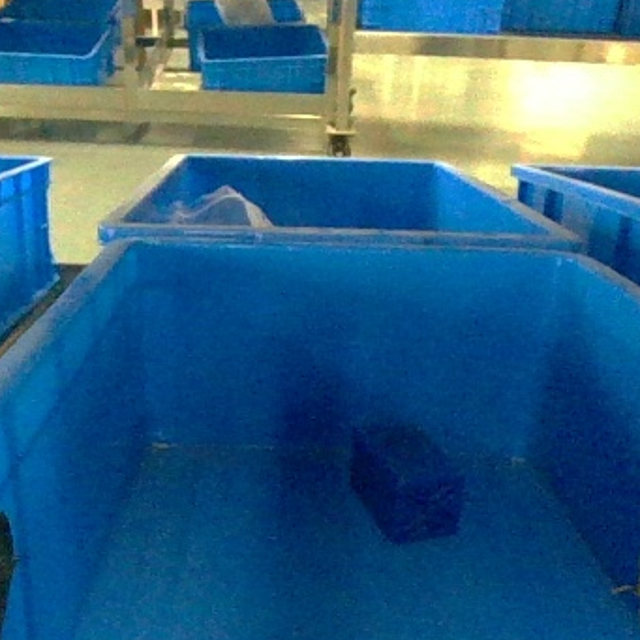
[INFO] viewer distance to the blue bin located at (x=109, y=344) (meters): 0.44
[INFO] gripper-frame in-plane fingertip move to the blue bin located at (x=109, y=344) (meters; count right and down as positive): [-0.09, 0.13]
